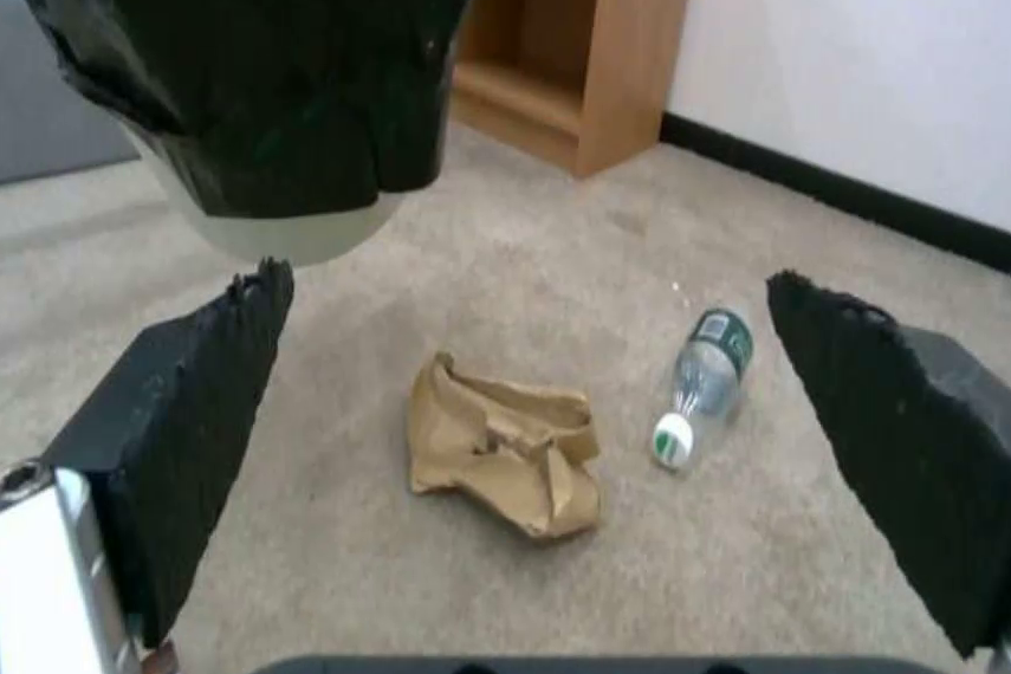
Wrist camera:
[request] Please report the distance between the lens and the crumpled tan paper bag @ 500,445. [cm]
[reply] It's roughly 44.4 cm from the lens.
